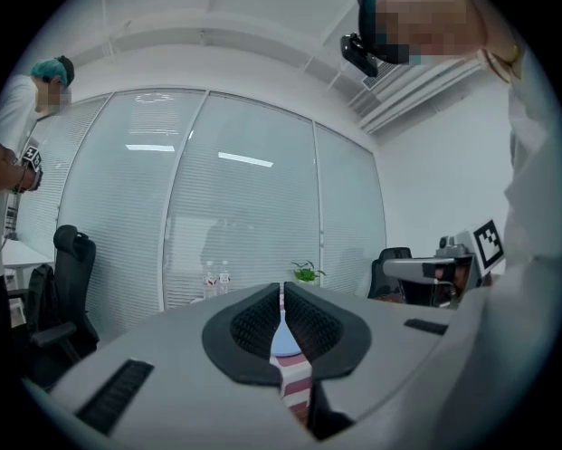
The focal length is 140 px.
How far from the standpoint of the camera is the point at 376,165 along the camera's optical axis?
1599 millimetres

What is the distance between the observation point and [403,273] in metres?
0.14

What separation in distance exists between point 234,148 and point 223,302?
1.04 m

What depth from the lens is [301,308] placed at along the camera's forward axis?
0.08 metres

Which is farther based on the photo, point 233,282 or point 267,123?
point 267,123

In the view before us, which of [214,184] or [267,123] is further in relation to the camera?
[267,123]

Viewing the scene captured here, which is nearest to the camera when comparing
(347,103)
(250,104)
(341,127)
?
(250,104)

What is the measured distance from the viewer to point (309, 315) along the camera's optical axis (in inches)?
2.86

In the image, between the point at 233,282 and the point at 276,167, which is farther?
the point at 276,167

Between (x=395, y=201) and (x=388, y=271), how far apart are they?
1923 millimetres

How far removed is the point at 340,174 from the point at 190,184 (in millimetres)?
1305

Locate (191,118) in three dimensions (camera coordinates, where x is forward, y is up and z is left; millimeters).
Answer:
(738, 790, 672)

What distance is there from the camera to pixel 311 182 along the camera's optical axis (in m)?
1.09

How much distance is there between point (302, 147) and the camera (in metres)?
1.11

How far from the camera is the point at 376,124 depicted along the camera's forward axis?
1.44 m

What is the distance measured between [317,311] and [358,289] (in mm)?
1505

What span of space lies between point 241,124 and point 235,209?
0.70 metres

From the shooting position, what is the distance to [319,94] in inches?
53.53

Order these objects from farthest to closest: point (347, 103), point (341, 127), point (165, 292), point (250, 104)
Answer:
point (347, 103)
point (341, 127)
point (250, 104)
point (165, 292)

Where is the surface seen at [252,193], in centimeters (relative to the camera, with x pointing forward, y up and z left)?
(89.1, 21.3, 18.9)

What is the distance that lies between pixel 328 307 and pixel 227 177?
36.47 inches

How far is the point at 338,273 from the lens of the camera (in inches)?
43.64

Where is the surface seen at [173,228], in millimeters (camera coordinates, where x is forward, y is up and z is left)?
(678, -27, 630)
